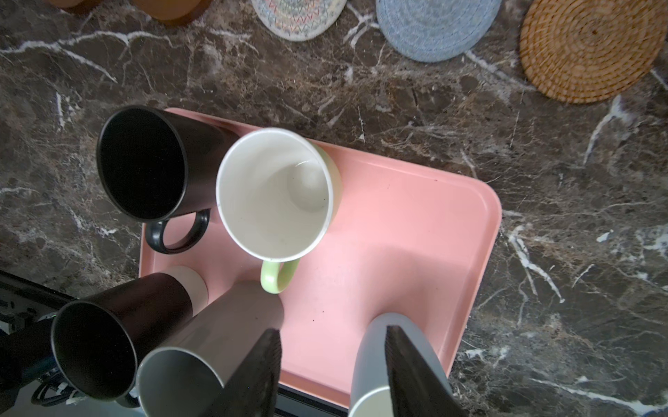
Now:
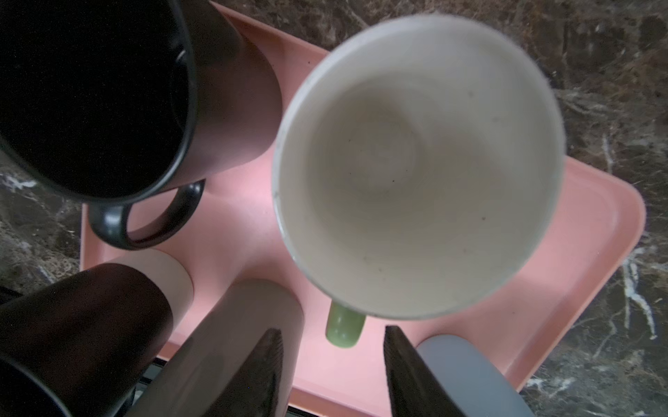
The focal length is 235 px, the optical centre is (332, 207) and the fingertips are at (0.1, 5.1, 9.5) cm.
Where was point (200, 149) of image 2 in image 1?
[197, 191]
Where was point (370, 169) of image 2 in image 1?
[305, 194]
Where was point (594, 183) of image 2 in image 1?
[464, 183]
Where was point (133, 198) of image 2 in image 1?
[163, 218]
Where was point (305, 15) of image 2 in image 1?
[261, 111]
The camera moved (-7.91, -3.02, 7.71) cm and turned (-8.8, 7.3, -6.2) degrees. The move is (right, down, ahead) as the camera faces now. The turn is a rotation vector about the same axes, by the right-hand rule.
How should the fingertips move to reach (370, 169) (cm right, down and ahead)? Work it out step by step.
In image 1: (305, 194)
Lens distortion: small
Corrected for the turn = (305, 194) rotated by (8.8, -7.3, 6.2) degrees = (277, 152)
Shift in x = 277 - 370 = -93 px
Pixels from centre = 277 - 332 = -55 px
Depth = (focal length * move right - pixels from centre * move ahead) / shift = (235 * (-7.91) - (-55) * 7.71) / (-93) = (-1858.85 - (-424.05)) / (-93) = -1434.8 / (-93) = 15.4 cm
Right of the camera: about 2.5 cm
Down from the camera: about -2.3 cm
From the fingertips = (right, down, depth) - fingertips = (2.5, -2.3, 15.4) - (0.1, 5.1, 9.5) = (2.4, -7.4, 5.9) cm
Would closing now pinch that exact spot? no
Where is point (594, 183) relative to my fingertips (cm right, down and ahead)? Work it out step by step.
In image 1: (464, 183)
Lens distortion: small
Corrected for the turn = (464, 183) rotated by (8.8, -7.3, 6.2) degrees = (433, 161)
Shift in x = 433 - 594 = -161 px
Pixels from centre = 433 - 332 = 101 px
Depth = (focal length * move right - pixels from centre * move ahead) / shift = (235 * (-7.91) - 101 * 7.71) / (-161) = (-1858.85 - 778.71) / (-161) = -2637.56 / (-161) = 16.4 cm
Right of the camera: about 18.4 cm
Down from the camera: about -1.5 cm
From the fingertips = (right, down, depth) - fingertips = (18.4, -1.5, 16.4) - (0.1, 5.1, 9.5) = (18.3, -6.6, 6.9) cm
Would closing now pinch that exact spot? no
